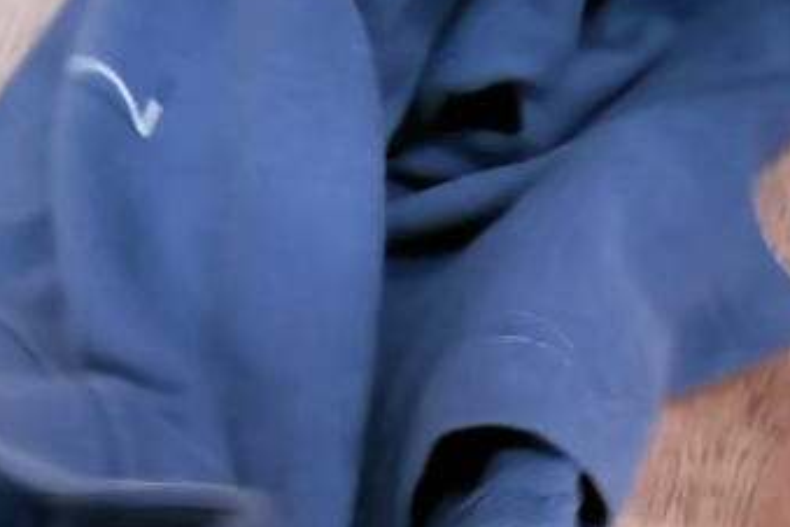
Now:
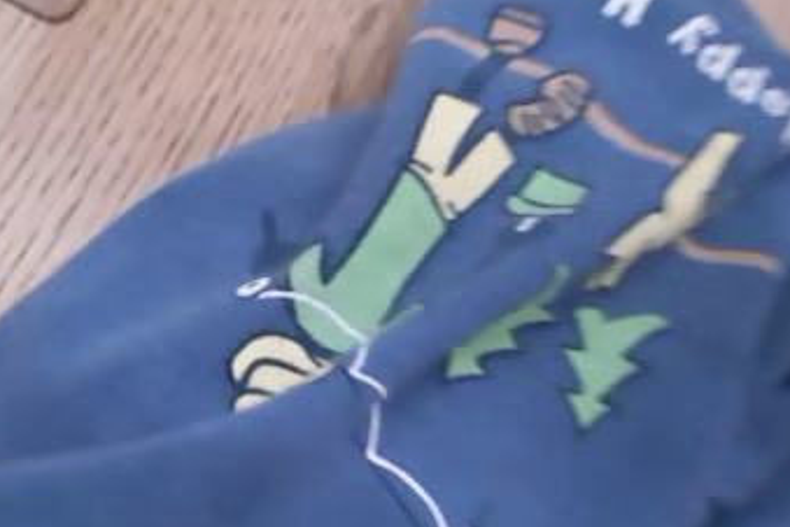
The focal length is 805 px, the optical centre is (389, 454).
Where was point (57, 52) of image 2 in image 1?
out of view
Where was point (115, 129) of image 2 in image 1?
out of view
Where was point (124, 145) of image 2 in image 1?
out of view
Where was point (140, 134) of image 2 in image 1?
out of view
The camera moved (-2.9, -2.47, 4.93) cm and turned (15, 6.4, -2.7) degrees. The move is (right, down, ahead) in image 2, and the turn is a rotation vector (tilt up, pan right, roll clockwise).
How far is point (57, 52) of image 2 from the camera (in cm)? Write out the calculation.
In image 1: out of view, so can't triangulate
Depth ≈ 19.3 cm
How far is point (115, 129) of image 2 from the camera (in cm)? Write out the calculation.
In image 1: out of view, so can't triangulate
Depth ≈ 19.5 cm
